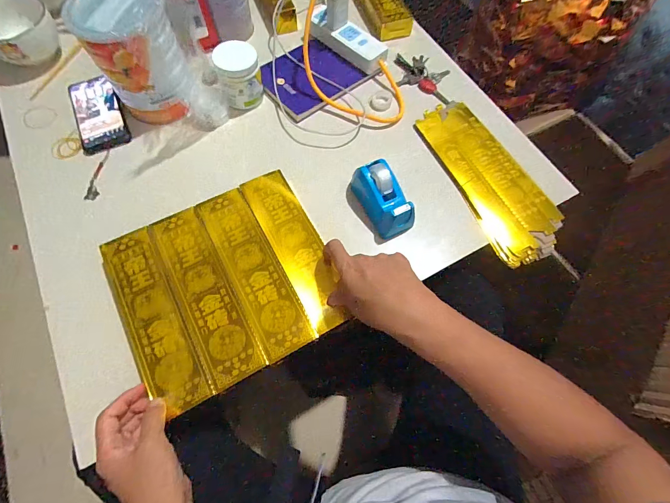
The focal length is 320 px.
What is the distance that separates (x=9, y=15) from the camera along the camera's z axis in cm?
60.2

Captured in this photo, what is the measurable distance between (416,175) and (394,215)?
0.403 feet

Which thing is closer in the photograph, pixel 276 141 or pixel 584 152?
pixel 276 141

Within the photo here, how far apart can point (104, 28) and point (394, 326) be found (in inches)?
21.84

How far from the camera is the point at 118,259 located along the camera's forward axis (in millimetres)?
433

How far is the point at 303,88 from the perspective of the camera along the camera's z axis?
60.2cm

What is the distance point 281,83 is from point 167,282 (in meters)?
0.41

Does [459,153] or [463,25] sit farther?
[463,25]

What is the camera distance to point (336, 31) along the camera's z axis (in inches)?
24.33

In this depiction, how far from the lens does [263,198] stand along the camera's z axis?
477 millimetres

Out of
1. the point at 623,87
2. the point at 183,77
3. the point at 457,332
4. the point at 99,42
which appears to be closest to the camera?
the point at 457,332

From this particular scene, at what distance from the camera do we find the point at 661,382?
0.35 metres

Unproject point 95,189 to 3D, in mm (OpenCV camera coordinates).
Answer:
(-383, -98, 519)

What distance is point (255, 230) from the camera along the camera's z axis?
0.46 metres

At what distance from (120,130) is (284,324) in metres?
0.45

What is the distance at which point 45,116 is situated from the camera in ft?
1.85

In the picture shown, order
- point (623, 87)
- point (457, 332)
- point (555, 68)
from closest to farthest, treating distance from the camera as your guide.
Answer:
1. point (457, 332)
2. point (555, 68)
3. point (623, 87)

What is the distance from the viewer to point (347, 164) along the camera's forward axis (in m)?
0.55

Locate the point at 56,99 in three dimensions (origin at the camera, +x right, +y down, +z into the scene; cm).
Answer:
(-49.6, -27.2, 57.9)

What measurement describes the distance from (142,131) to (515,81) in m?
0.94

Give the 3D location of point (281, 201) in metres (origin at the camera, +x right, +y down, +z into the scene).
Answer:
(-0.079, -0.074, 0.478)

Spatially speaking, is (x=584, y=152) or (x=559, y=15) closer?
(x=559, y=15)

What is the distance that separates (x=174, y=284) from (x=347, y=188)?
29.1 centimetres
